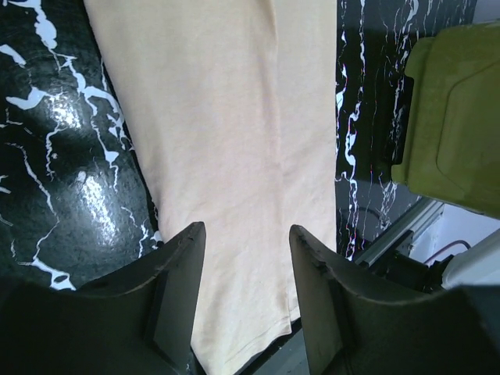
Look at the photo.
Which way is the tan cloth at column 224, row 83 from the fingertips, left or right, and how far?
Answer:
Left by 18 millimeters
